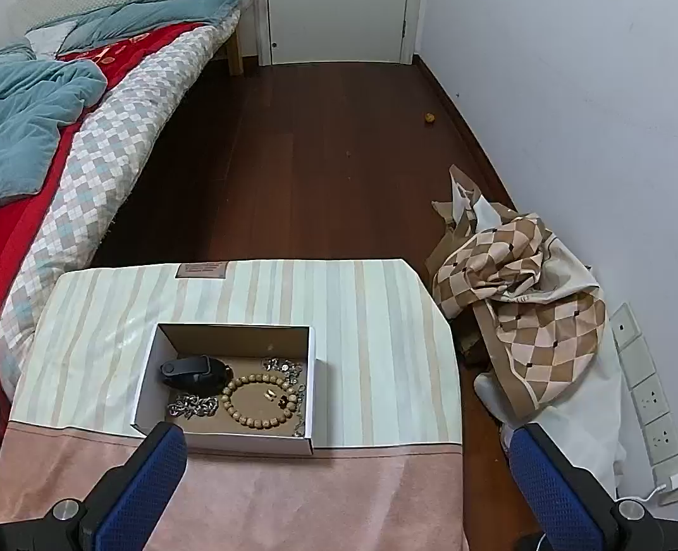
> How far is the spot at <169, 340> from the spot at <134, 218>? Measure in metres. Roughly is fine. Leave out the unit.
1.0
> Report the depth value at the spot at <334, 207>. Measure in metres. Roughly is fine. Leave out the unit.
1.3
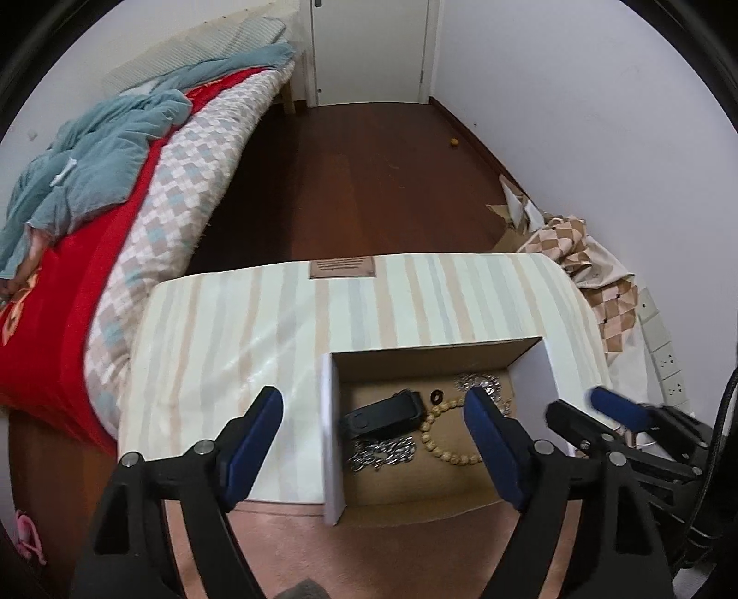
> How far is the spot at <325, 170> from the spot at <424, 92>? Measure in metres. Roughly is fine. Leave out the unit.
1.3
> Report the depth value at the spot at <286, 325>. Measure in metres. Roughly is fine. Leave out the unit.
0.3
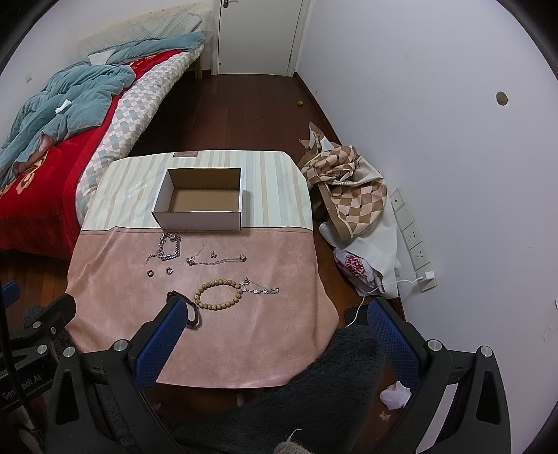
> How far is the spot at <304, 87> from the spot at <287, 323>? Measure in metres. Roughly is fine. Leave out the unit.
2.1
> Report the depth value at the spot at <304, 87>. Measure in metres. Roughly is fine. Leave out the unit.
1.7
